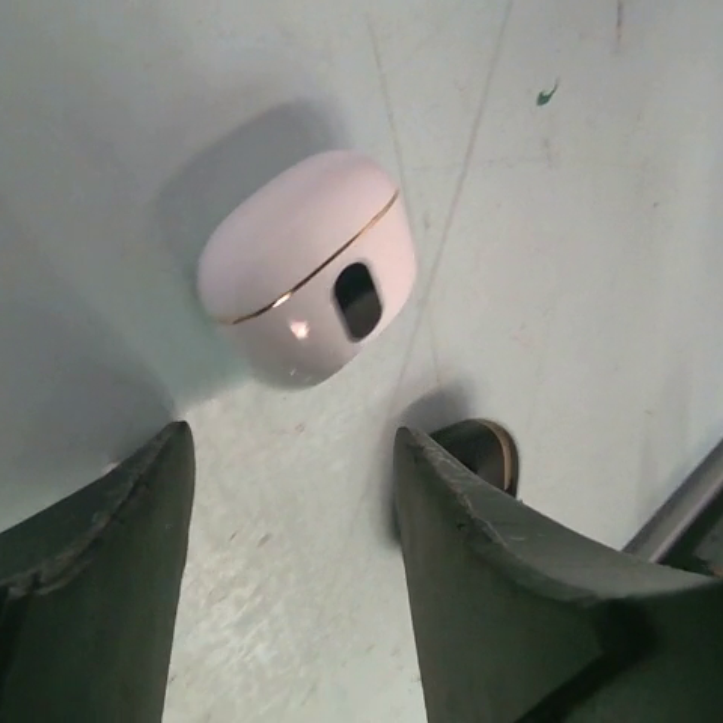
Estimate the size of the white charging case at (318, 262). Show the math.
True size ~ 4.9 cm
Endpoints: (228, 336), (399, 197)
Apparent size = sqrt((399 - 228)**2 + (336 - 197)**2) = 220 px
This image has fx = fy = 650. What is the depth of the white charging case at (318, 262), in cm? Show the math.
Distance from the camera = focal length * true size / apparent size = 650 * 4.9 / 220 = 14.5 cm
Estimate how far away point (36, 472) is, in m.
0.13
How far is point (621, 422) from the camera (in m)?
0.31
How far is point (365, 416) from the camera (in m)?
0.19
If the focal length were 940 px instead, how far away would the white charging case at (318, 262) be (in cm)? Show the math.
Distance from the camera = focal length * true size / apparent size = 940 * 4.9 / 220 = 20.9 cm
